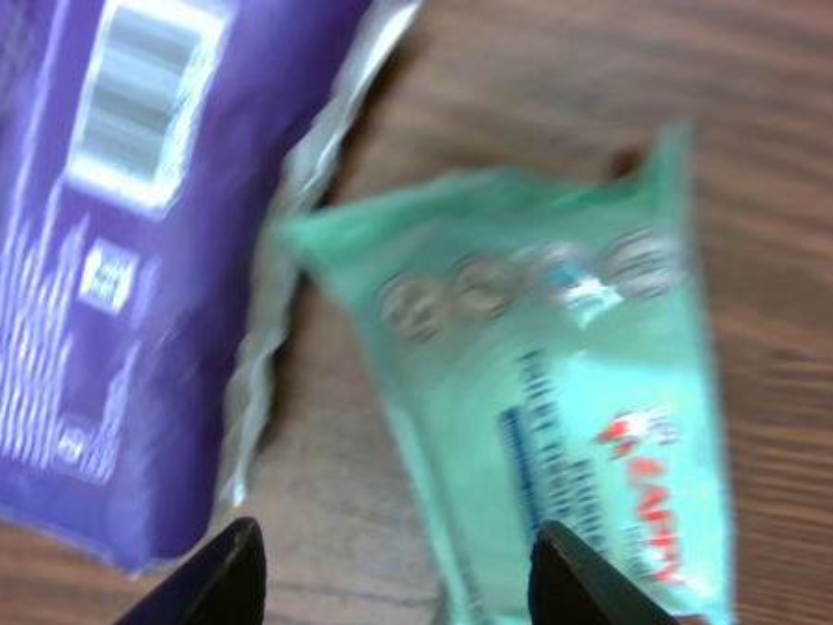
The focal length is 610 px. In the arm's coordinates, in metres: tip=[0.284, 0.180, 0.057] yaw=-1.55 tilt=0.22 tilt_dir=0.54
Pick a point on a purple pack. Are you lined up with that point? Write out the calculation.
Purple pack: pixel (51, 138)
Spot straight below the gripper: (423, 403)
Gap right in the image ≈ -0.057 m
Gap up in the image ≈ 0.064 m
Image right, in the arm's axes = (cos(yaw), sin(yaw)) = (cos(-1.55), sin(-1.55)) = (0.021, -1.000)
Image up, in the arm's axes = (-sin(yaw), cos(yaw)) = (1.000, 0.021)
Move = gap right × image right + gap up × image up = -0.057 × (0.021, -1.000) + 0.064 × (1.000, 0.021) = (0.063, 0.058) m
New position = tip + move = (0.284, 0.180) + (0.063, 0.058) = (0.347, 0.238) m
Distance to move = √(0.063² + 0.058²) = 0.086 m
Lined up (within 0.02 m)? 0.086 ≥ 0.02, so no
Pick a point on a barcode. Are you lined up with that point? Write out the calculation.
Barcode: pixel (158, 45)
Spot straight below the gripper: (423, 403)
Gap right in the image ≈ -0.037 m
Gap up in the image ≈ 0.078 m
Image right, in the arm's axes = (cos(yaw), sin(yaw)) = (cos(-1.55), sin(-1.55)) = (0.021, -1.000)
Image up, in the arm's axes = (-sin(yaw), cos(yaw)) = (1.000, 0.021)
Move = gap right × image right + gap up × image up = -0.037 × (0.021, -1.000) + 0.078 × (1.000, 0.021) = (0.077, 0.039) m
New position = tip + move = (0.284, 0.180) + (0.077, 0.039) = (0.361, 0.219) m
Distance to move = √(0.077² + 0.039²) = 0.086 m
Lined up (within 0.02 m)? 0.086 ≥ 0.02, so no
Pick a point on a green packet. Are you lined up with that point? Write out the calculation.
Green packet: pixel (514, 278)
Spot straight below the gripper: (423, 403)
Gap right in the image ≈ 0.019 m
Gap up in the image ≈ 0.039 m
Image right, in the arm's axes = (cos(yaw), sin(yaw)) = (cos(-1.55), sin(-1.55)) = (0.021, -1.000)
Image up, in the arm's axes = (-sin(yaw), cos(yaw)) = (1.000, 0.021)
Move = gap right × image right + gap up × image up = 0.019 × (0.021, -1.000) + 0.039 × (1.000, 0.021) = (0.039, -0.018) m
New position = tip + move = (0.284, 0.180) + (0.039, -0.018) = (0.323, 0.162) m
Distance to move = √(0.039² + (-0.018)²) = 0.043 m
Lined up (within 0.02 m)? 0.043 ≥ 0.02, so no
